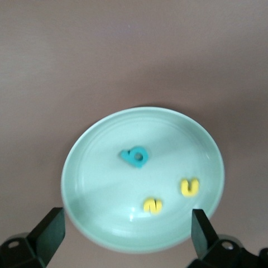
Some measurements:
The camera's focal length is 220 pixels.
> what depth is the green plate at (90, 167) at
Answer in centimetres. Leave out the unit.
27.5
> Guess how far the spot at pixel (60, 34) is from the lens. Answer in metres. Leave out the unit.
0.231
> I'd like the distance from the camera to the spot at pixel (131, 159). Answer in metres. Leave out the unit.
0.273
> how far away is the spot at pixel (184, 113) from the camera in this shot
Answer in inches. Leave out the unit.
10.4
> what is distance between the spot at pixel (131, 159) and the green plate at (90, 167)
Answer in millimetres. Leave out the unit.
53
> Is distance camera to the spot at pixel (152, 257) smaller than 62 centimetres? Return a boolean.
true
